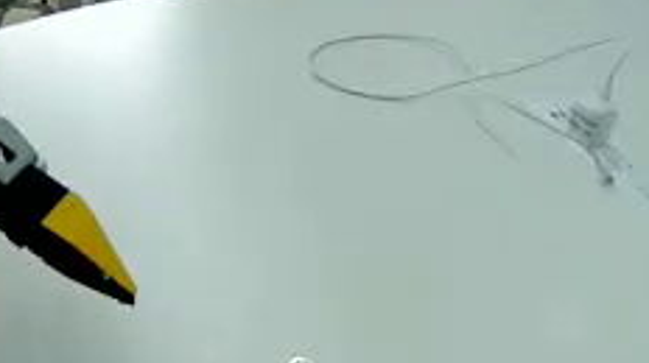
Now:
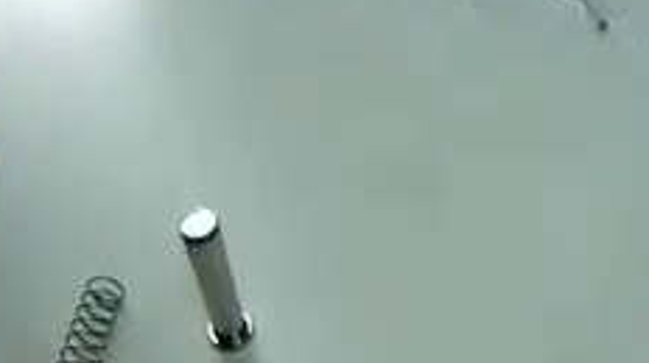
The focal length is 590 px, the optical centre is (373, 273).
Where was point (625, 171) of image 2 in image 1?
[609, 323]
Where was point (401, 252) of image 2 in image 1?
out of view
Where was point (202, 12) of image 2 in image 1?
[271, 136]
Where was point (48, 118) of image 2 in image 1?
[139, 223]
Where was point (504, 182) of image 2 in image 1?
[513, 329]
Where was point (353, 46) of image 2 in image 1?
[400, 190]
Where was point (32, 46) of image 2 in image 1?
[115, 141]
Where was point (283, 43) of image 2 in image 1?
[342, 180]
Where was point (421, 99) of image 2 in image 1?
[453, 248]
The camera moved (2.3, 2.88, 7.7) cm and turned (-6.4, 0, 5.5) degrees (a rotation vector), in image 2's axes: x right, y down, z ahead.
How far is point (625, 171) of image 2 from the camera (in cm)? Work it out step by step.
In image 1: (609, 323)
Lens distortion: too large to triangulate
Estimated depth ≈ 26.8 cm
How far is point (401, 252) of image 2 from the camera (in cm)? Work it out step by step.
In image 1: out of view, so can't triangulate
Estimated depth ≈ 23.2 cm
